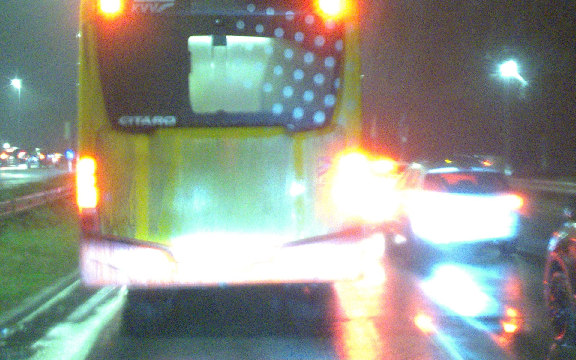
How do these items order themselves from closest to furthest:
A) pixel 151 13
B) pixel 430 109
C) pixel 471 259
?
pixel 151 13, pixel 471 259, pixel 430 109

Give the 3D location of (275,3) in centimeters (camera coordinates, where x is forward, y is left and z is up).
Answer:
(877, 9, 146)

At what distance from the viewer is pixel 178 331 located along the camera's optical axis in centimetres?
914

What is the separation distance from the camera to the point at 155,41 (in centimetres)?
876

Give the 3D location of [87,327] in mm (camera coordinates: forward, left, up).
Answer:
(9328, 1804, -1359)

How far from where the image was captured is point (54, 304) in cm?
1078

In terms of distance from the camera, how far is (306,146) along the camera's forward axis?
8764 mm

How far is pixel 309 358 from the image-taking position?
838 centimetres

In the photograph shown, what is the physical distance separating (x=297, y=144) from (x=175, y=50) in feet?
4.29

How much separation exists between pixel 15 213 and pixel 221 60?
9.35m

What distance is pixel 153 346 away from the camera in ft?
27.8

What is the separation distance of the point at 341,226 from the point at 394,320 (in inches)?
58.8

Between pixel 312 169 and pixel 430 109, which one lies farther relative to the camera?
pixel 430 109

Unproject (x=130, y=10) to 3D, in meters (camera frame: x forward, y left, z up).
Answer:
(8.76, 1.32, 1.41)

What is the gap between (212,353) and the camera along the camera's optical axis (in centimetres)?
832

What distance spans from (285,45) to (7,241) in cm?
876

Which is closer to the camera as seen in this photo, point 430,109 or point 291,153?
point 291,153

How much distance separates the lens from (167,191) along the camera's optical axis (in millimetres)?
8744

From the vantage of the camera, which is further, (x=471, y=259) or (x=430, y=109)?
(x=430, y=109)

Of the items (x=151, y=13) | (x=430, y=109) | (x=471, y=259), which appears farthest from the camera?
(x=430, y=109)

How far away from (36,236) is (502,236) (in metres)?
7.40

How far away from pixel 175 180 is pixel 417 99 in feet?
144

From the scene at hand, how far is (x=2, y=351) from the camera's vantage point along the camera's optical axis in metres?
8.32
